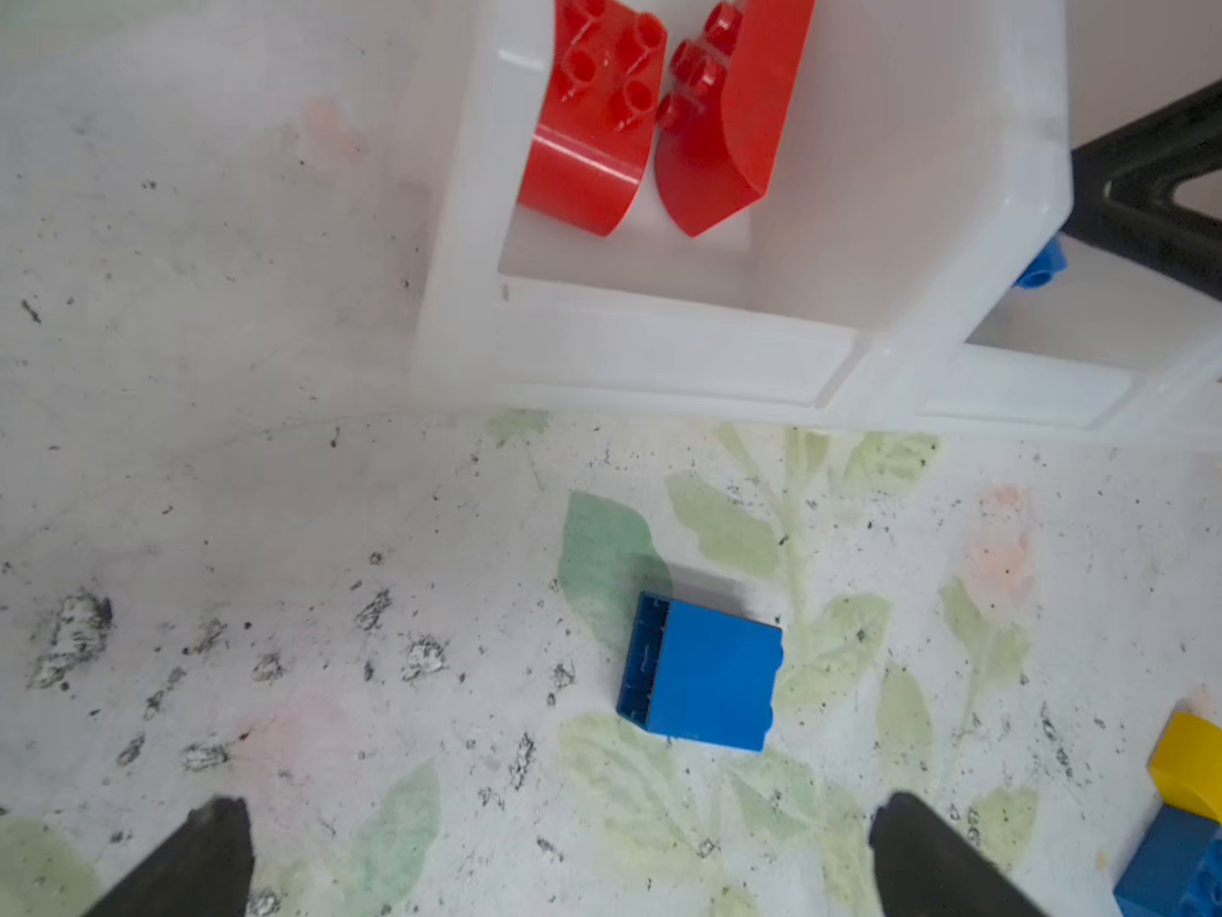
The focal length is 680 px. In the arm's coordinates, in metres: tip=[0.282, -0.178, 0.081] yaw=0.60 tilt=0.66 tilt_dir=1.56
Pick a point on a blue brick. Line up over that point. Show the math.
Blue brick: at (702, 668)
Where the gripper would land: (447, 702)
Offset right in the image ≈ 0.062 m
Offset up in the image ≈ 0.005 m
Image right, in the arm's axes = (cos(yaw), sin(yaw)) = (cos(0.60), sin(0.60)) = (0.825, 0.565)
Image up, in the arm's axes = (-sin(yaw), cos(yaw)) = (-0.565, 0.825)
Move = offset right * image right + offset up * image up = 0.062 * (0.825, 0.565) + 0.005 * (-0.565, 0.825) = (0.048, 0.039) m
Goal = tip + move = (0.282, -0.178) + (0.048, 0.039) = (0.330, -0.139) m
Length of the move = sqrt(0.048^2 + 0.039^2) = 0.062 m
Already lined up (within 0.02 m)? 0.062 >= 0.02, so no
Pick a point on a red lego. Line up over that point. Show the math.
Red lego: at (593, 128)
Where the gripper would land: (447, 702)
Offset right in the image ≈ 0.031 m
Offset up in the image ≈ 0.127 m
Image right, in the arm's axes = (cos(yaw), sin(yaw)) = (cos(0.60), sin(0.60)) = (0.825, 0.565)
Image up, in the arm's axes = (-sin(yaw), cos(yaw)) = (-0.565, 0.825)
Move = offset right * image right + offset up * image up = 0.031 * (0.825, 0.565) + 0.127 * (-0.565, 0.825) = (-0.046, 0.122) m
Goal = tip + move = (0.282, -0.178) + (-0.046, 0.122) = (0.236, -0.056) m
Length of the move = sqrt((-0.046)^2 + 0.122^2) = 0.130 m
Already lined up (within 0.02 m)? 0.130 >= 0.02, so no
